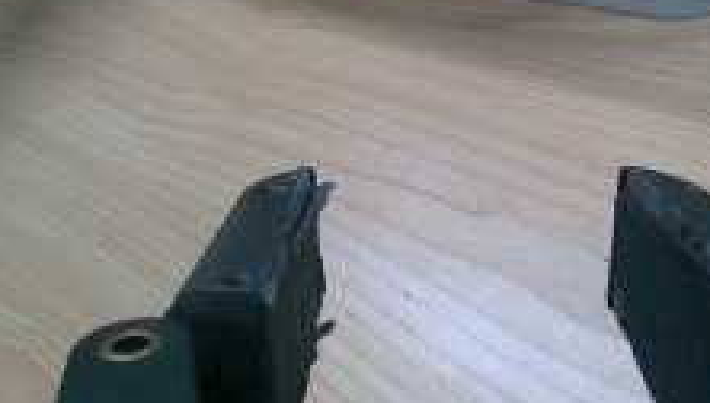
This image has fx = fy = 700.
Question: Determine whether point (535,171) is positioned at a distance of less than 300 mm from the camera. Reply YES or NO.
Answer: YES.

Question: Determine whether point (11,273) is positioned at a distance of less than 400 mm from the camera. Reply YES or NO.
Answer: YES.

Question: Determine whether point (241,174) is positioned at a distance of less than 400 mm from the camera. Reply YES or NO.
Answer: YES.

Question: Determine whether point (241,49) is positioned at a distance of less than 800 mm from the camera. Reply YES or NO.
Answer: YES.

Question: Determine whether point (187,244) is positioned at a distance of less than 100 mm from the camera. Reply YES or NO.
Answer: NO.

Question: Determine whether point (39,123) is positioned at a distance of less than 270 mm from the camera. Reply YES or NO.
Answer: NO.

